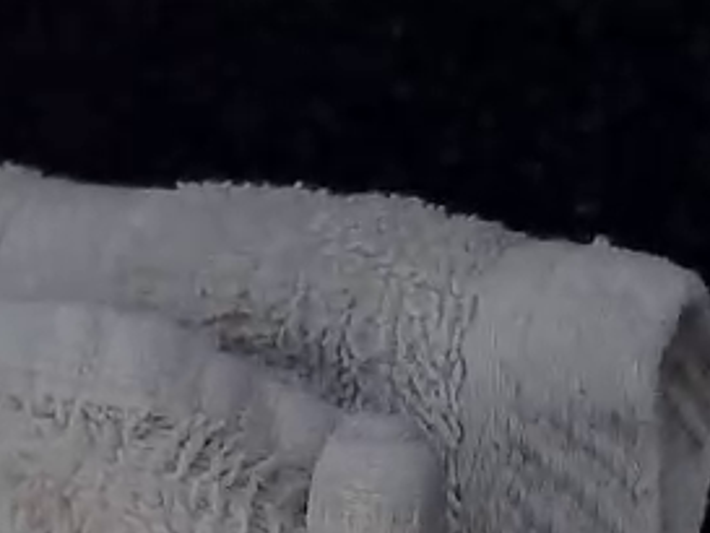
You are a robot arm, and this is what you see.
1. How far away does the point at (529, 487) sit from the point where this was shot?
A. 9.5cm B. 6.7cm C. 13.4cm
C
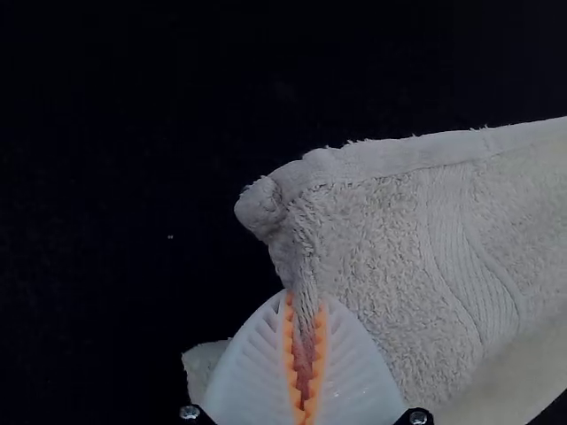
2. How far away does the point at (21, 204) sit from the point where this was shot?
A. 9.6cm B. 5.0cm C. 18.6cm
C
